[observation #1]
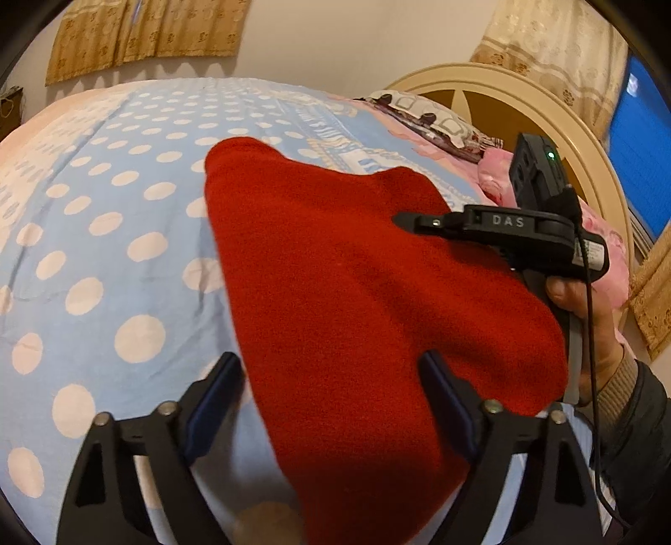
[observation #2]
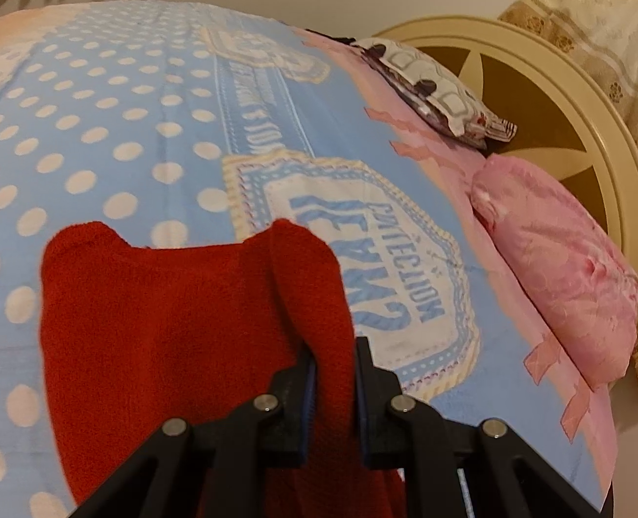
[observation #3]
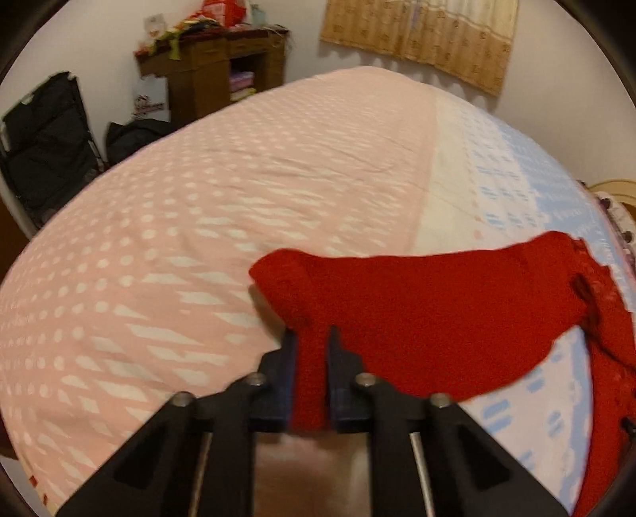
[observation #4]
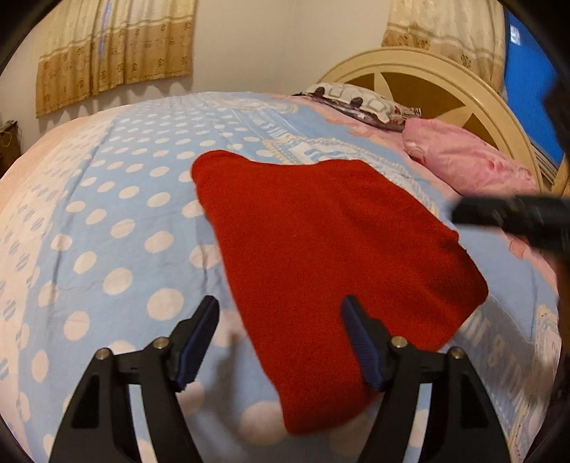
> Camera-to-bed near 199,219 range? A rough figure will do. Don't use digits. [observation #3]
Fifteen centimetres.
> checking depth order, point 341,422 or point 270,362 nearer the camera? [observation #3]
Point 341,422.
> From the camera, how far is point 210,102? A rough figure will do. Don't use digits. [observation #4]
Seventy centimetres.
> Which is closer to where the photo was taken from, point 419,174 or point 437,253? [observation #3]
Point 437,253.
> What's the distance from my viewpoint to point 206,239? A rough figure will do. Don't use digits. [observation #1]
Seventeen centimetres.
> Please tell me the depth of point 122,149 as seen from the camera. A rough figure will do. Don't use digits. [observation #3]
Ninety centimetres.
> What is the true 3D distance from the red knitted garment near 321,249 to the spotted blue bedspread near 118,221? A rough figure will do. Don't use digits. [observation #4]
Twenty-two centimetres.
